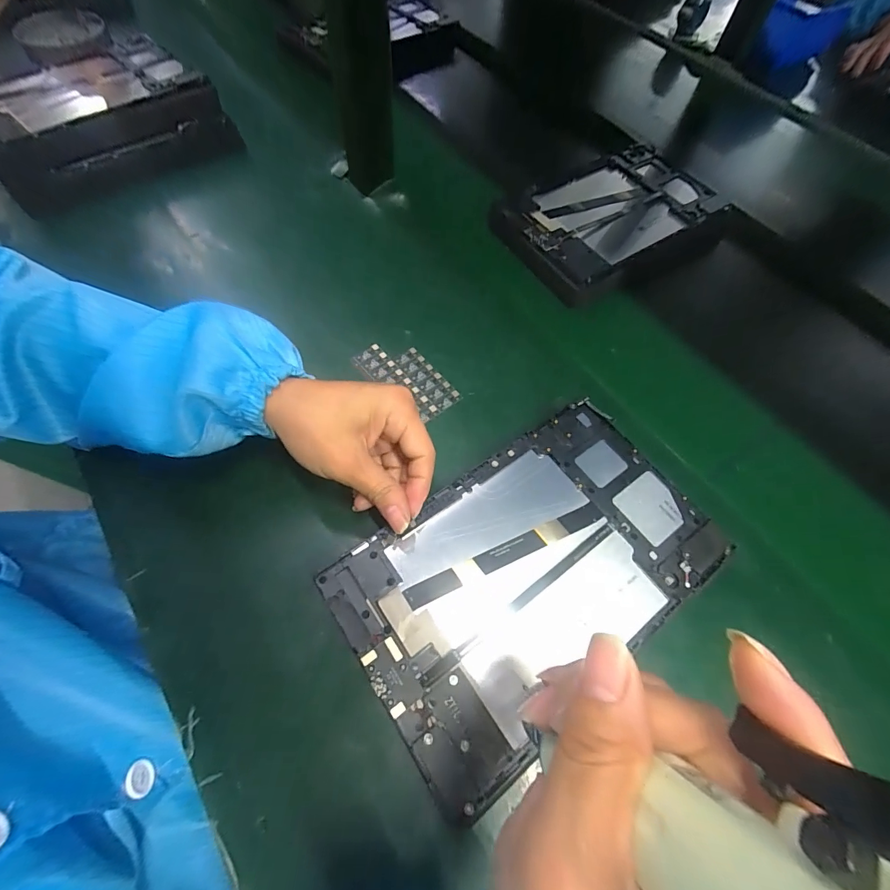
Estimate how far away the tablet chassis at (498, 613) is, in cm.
26.3
